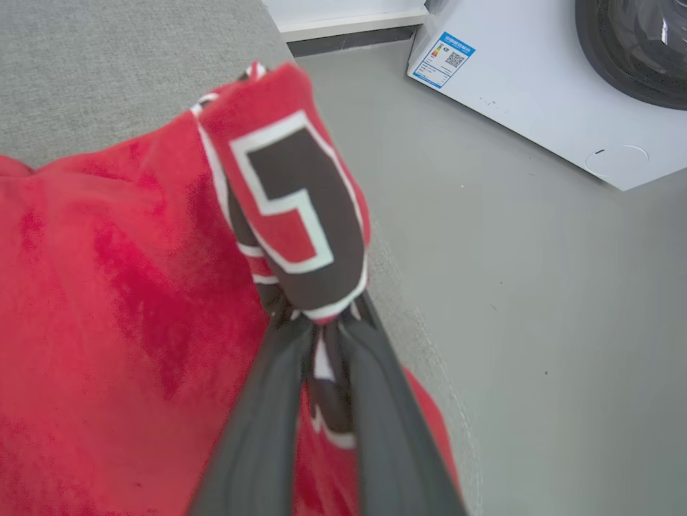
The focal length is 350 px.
Q: Need to know the nearer one: the spot at (512, 325) or the spot at (94, 94).
A: the spot at (94, 94)
Q: The spot at (476, 180) — depth? (Unit: centimeters) Round it. Write numbers in words.
A: seventy-four centimetres
Q: Range to the spot at (428, 141)? (Unit: centimeters) Round it. Write numbers in words.
A: seventy-two centimetres
Q: depth of the spot at (548, 418)
(Unit: centimeters) Round it. Write numbers in words.
A: sixty-four centimetres
Q: nearer the camera? the spot at (582, 214) or the spot at (537, 405)
A: the spot at (537, 405)
